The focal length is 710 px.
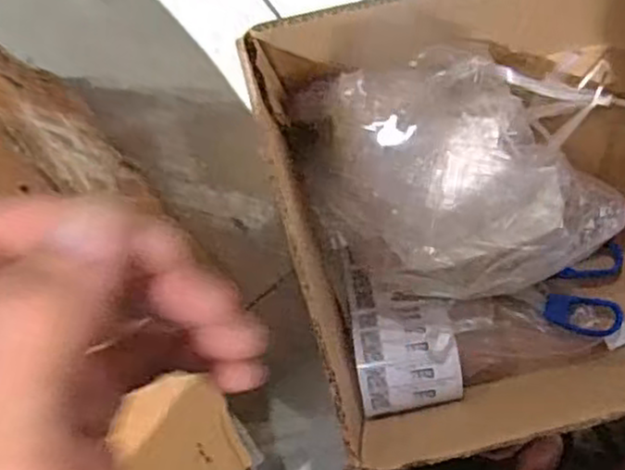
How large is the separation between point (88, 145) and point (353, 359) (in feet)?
0.626

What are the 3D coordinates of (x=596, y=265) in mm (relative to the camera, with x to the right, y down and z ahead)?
(212, 21, 501)

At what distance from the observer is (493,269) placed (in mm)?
419

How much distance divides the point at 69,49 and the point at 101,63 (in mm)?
21

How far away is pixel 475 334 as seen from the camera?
496 millimetres

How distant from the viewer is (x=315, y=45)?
0.384 metres

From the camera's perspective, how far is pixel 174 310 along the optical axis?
185 mm

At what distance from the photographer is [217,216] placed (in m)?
0.547

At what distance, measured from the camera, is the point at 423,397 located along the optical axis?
0.450 m

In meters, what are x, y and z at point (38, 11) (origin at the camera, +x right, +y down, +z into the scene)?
(-0.175, -0.144, 0.574)

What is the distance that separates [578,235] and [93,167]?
0.891 feet

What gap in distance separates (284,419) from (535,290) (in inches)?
8.24

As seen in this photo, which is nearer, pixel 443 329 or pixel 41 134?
pixel 41 134

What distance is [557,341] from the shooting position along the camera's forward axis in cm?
49.2

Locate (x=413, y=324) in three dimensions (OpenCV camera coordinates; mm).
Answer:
(69, 61, 473)

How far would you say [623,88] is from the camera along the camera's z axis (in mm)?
505

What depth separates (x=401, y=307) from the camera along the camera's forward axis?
0.505 m

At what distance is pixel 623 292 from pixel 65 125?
0.376 metres

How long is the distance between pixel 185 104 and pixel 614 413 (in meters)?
0.371
